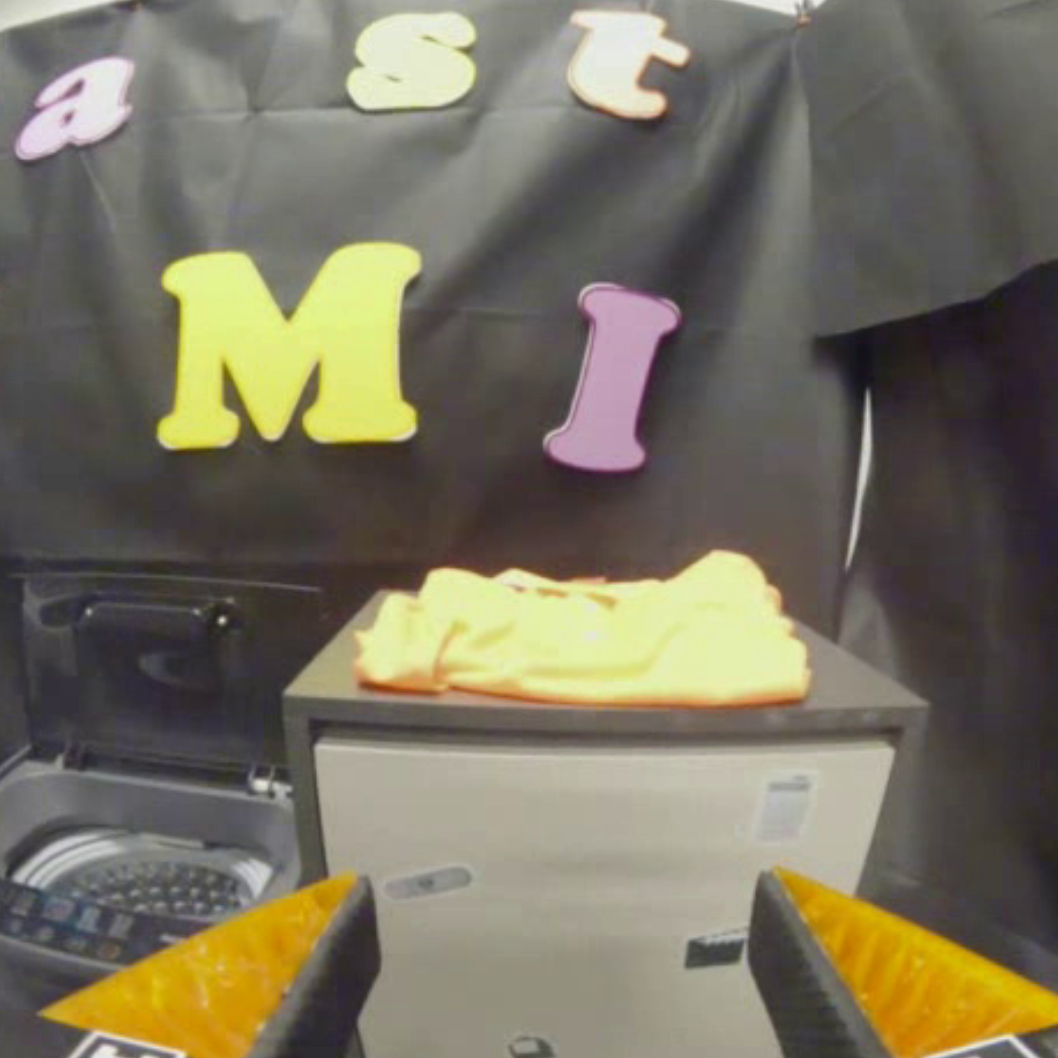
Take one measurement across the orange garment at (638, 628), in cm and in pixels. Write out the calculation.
Real size: about 26.0 cm
Edges: (368, 628), (788, 628)
Size in the image = 788 - 368 = 420 px
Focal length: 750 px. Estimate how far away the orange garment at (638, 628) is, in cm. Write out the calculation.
Distance = focal length * real size / size in the image = 750 * 26.0 / 420 = 46.4 cm
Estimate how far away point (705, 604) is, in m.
0.489
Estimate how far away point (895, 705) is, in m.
0.409
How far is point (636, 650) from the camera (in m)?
0.439
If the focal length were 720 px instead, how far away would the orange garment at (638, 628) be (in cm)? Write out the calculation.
Distance = focal length * real size / size in the image = 720 * 26.0 / 420 = 44.6 cm
